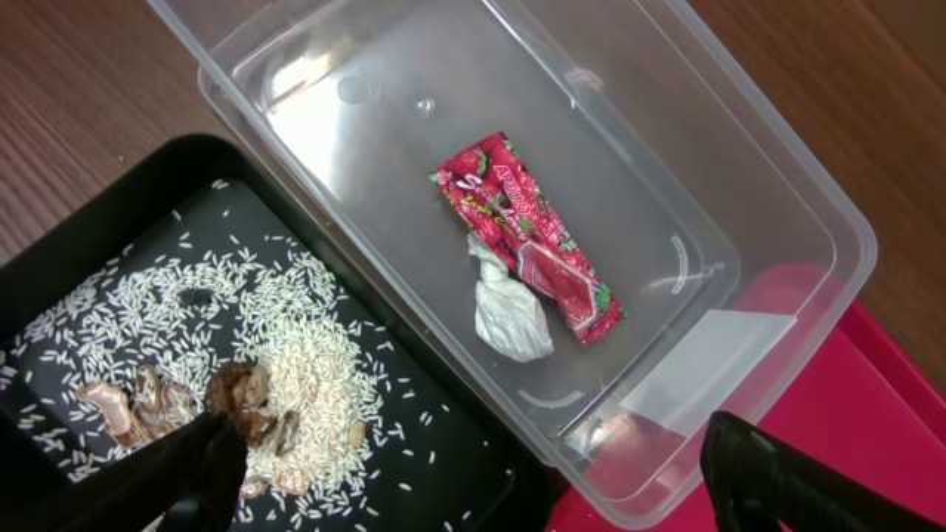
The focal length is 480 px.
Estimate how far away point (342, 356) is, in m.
0.270
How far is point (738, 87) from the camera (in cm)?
22.6
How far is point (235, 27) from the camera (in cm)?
28.5
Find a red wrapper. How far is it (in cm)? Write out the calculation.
Location: (525, 235)
Opposite edges: (464, 151), (600, 336)
Size in the image = √((600 − 464)² + (336 − 151)²) = 230 px
Physical size ≈ 13.5 cm
Depth = focal length × physical size / size in the image = 480 × 13.5 / 230 = 28.2 cm
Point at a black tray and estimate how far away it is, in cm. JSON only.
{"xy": [444, 442], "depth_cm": 27.5}
